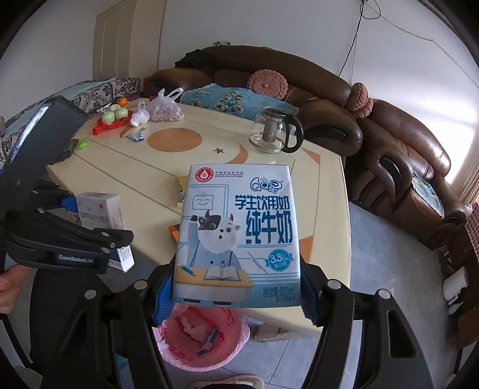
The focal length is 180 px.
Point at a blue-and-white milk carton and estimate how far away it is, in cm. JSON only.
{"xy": [239, 233], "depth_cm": 9.2}
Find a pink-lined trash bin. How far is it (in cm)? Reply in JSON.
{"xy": [207, 337], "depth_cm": 52.7}
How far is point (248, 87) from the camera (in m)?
1.427
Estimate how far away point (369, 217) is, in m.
1.209
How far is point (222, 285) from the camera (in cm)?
8.1
